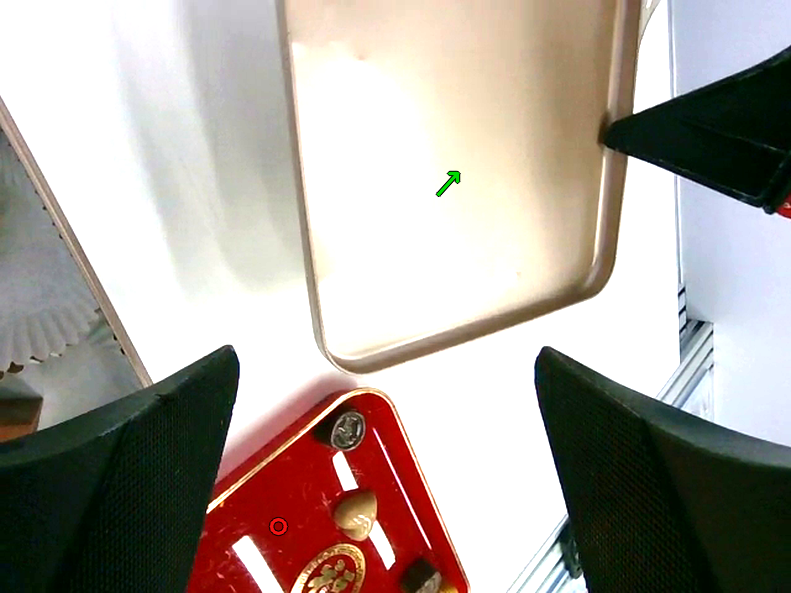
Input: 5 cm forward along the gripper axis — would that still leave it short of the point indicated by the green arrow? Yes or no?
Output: Yes.
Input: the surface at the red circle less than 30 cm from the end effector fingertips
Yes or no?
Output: Yes.
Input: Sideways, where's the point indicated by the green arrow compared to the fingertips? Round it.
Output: Right 3 cm.
